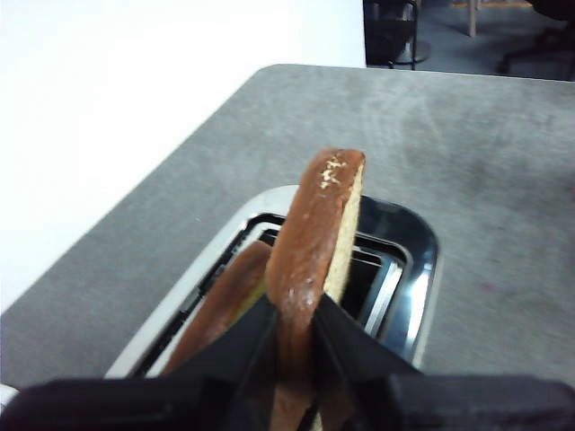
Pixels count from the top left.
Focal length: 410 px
**Let me know the depth of the surface at column 51, row 40. In cm, please. Format: JSON**
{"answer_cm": 50.1}

**What's the camera depth reading for the surface at column 493, row 65? In cm, please. Format: JSON**
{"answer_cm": 229.8}

**Is the surface at column 110, row 58 or is the surface at column 456, row 44 the farther one from the camera? Format: JSON**
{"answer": "surface at column 456, row 44"}

**For the surface at column 533, row 58 and the surface at column 313, row 277, how much farther from the camera is the first? In cm, please. Format: JSON**
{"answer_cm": 214.0}

**What depth would a depth sensor at the camera report for the surface at column 307, row 216? In cm, please. Format: JSON**
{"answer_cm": 11.7}

**Taking depth into account, what's the distance between the surface at column 51, row 40 and the surface at column 493, row 65? In cm, please. Format: JSON**
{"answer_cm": 237.2}

**What's the straight distance from the surface at column 533, row 58 over to the surface at column 307, row 216? In cm, please. Format: JSON**
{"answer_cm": 264.7}

